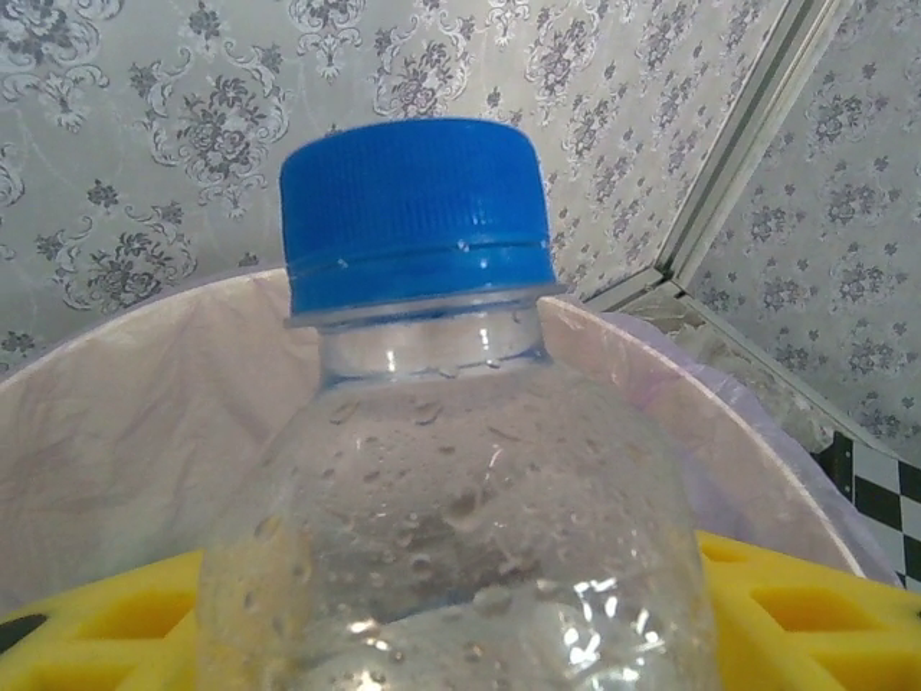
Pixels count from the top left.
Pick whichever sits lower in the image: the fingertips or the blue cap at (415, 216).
the fingertips

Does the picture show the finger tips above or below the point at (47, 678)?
above

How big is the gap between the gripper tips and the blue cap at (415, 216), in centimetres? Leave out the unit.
5.7

